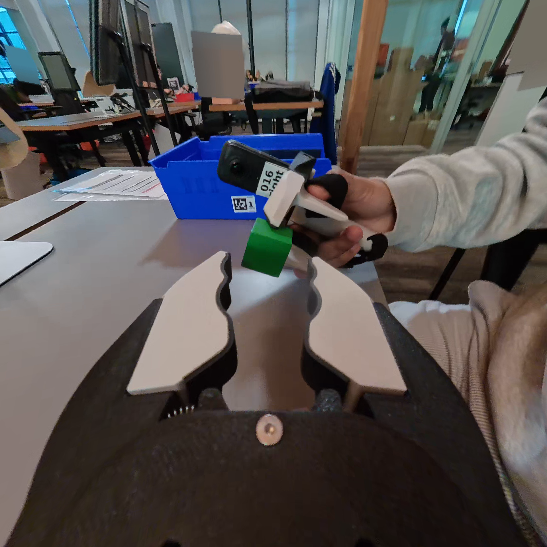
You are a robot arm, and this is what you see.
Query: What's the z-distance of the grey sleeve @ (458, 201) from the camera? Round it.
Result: The camera is 26 centimeters from the grey sleeve @ (458, 201).
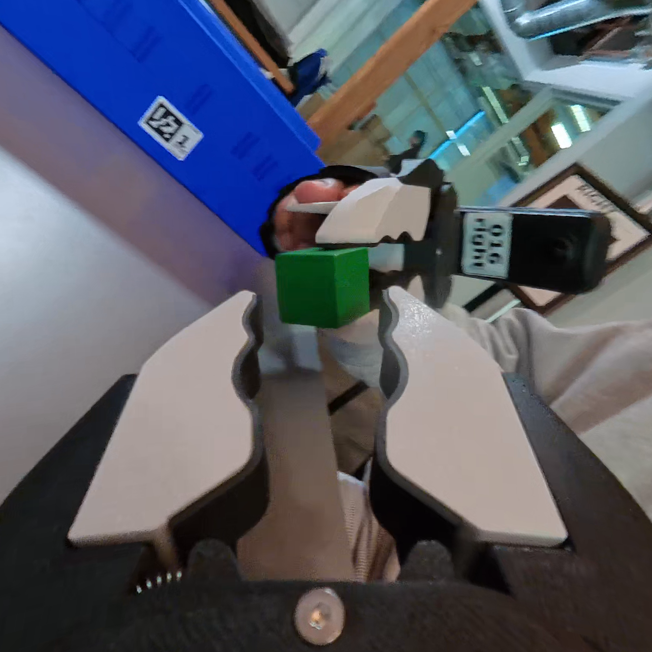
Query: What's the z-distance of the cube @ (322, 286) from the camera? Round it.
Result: The camera is 14 centimeters from the cube @ (322, 286).
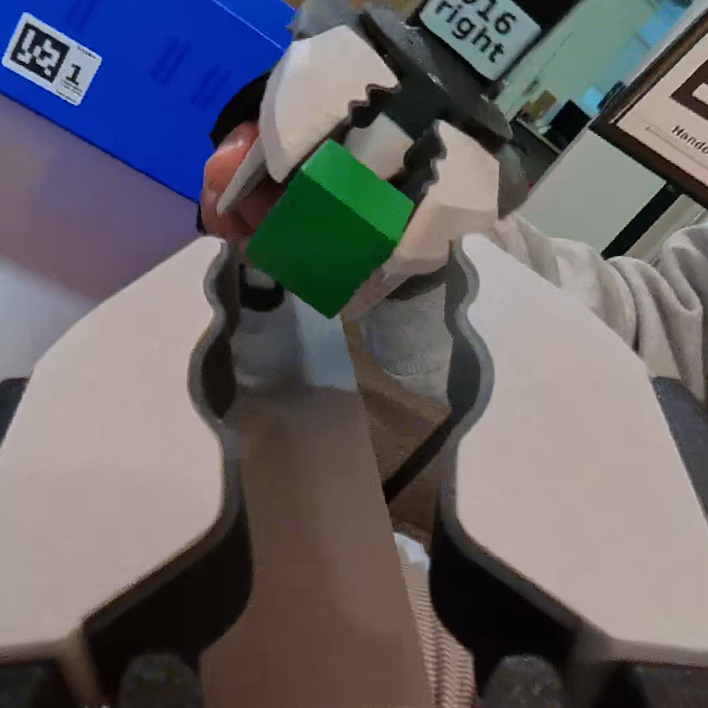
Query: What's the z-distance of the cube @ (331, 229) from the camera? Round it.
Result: The camera is 15 centimeters from the cube @ (331, 229).
